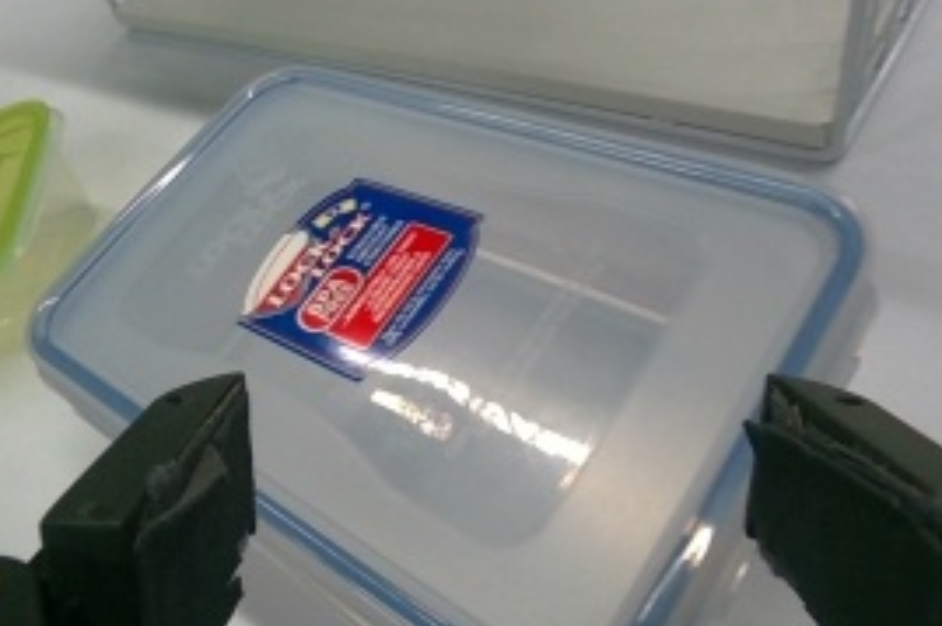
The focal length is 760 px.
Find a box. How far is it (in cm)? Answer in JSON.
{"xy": [502, 295], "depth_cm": 16.6}
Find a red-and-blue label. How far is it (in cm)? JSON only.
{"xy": [358, 278], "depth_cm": 18.1}
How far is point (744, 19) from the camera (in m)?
0.270
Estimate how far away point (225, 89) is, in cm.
37.8
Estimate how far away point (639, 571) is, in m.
0.130
